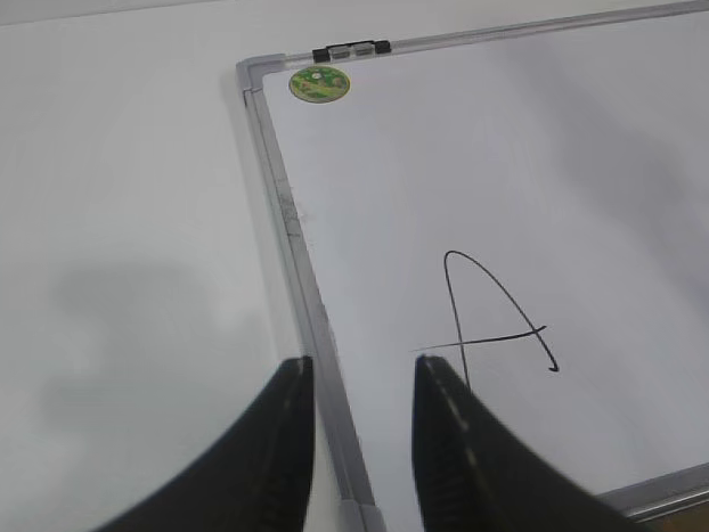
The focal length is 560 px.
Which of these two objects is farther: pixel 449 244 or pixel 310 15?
pixel 310 15

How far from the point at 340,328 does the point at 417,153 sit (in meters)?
0.179

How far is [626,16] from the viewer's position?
1.952 feet

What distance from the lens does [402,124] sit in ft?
1.586

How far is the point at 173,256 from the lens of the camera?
1.292 feet

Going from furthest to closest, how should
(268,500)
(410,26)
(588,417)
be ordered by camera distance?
(410,26) → (588,417) → (268,500)

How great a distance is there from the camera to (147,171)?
0.446 meters

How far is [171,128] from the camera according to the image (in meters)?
0.478

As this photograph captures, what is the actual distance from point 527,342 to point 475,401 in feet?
0.886

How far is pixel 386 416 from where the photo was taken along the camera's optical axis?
323mm

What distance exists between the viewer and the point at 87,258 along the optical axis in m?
0.392

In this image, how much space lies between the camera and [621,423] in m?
0.322

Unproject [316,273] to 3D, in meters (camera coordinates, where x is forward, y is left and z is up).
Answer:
(0.384, 0.026, -0.005)

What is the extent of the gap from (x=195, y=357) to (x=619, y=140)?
1.246ft

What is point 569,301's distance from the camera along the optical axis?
1.221 ft

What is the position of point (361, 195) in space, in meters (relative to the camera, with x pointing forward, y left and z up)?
(0.431, -0.006, 0.055)

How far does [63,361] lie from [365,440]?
0.188 meters

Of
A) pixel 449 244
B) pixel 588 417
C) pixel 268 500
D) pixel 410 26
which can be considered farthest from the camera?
pixel 410 26

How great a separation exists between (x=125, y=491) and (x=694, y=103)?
540 mm

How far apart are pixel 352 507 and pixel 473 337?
0.126m

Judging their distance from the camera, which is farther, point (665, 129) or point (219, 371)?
point (665, 129)

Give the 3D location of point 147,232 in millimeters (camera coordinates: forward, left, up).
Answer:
(406, 150, 24)
